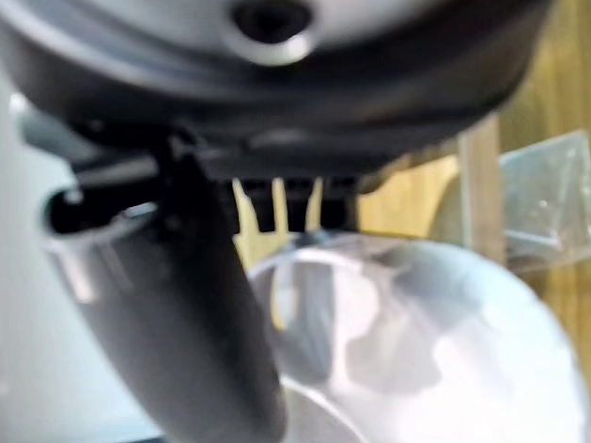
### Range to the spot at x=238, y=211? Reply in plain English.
The distance between the camera and the spot at x=238, y=211 comes out to 12.6 centimetres.

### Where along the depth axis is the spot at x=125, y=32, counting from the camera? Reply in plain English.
The photo places the spot at x=125, y=32 at a depth of 4.0 centimetres.

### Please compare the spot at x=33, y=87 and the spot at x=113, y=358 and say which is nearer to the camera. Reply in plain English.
The spot at x=33, y=87 and the spot at x=113, y=358 differ in depth, and the closer of them is the spot at x=33, y=87.

